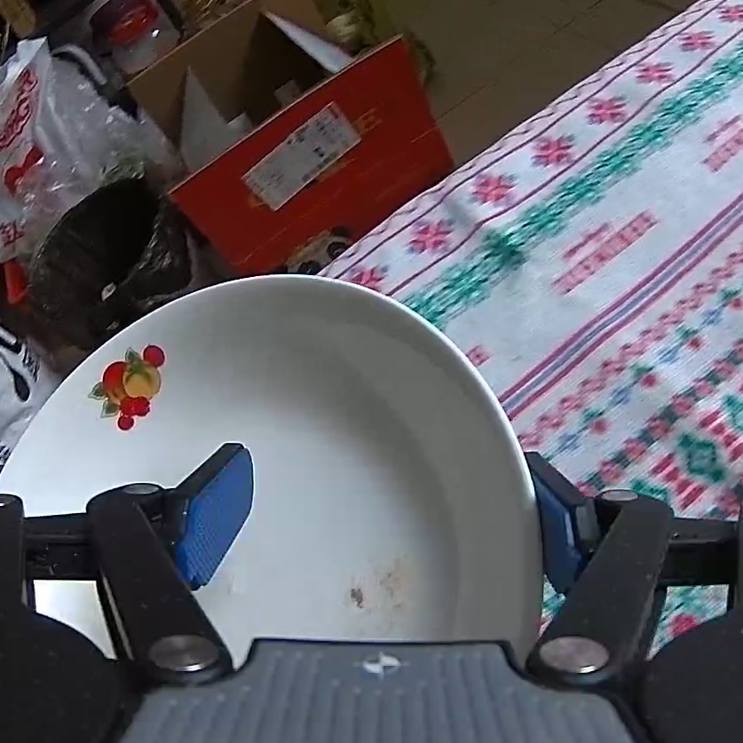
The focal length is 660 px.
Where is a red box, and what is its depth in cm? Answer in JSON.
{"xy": [366, 126], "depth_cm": 73.5}
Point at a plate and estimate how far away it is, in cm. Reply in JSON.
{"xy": [391, 523], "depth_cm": 15.0}
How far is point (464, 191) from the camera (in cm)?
23.6
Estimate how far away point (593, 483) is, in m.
0.17
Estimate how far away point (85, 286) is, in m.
0.94
